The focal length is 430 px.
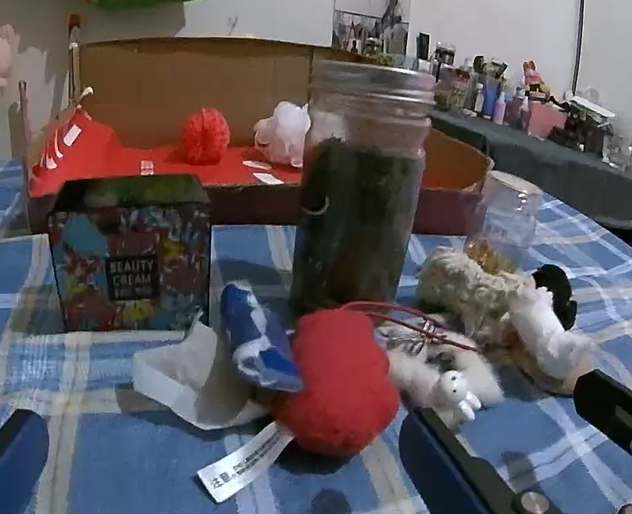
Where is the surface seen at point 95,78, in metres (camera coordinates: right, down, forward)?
(-0.244, -0.215, 0.417)

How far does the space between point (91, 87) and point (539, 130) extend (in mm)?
1517

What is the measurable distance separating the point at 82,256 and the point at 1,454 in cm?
10.4

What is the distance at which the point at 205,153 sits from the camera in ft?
1.391

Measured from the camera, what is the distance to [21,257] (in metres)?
0.218

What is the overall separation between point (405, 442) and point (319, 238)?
4.35 inches

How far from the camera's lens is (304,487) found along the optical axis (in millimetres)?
128

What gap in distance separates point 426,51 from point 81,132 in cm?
139.0

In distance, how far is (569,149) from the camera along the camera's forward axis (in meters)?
1.242

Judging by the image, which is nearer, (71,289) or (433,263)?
(71,289)

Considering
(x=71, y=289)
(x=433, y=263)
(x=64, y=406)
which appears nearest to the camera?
(x=64, y=406)

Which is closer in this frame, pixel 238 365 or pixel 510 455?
pixel 238 365

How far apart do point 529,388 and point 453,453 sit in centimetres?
13.6

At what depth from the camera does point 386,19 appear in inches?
52.88

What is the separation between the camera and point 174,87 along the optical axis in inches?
18.15

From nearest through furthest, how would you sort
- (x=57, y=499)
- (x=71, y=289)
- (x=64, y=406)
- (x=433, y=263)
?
(x=57, y=499)
(x=64, y=406)
(x=71, y=289)
(x=433, y=263)

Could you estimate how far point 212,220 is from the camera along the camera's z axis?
0.275 m

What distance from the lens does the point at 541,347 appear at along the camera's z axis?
0.611 feet

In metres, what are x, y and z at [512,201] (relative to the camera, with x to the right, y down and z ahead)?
(0.122, -0.035, 0.242)

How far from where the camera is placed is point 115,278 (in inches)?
6.51

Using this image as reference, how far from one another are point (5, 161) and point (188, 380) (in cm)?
46.2

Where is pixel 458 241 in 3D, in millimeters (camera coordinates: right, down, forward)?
(120, -14, 346)

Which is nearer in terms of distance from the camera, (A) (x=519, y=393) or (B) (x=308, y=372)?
(B) (x=308, y=372)
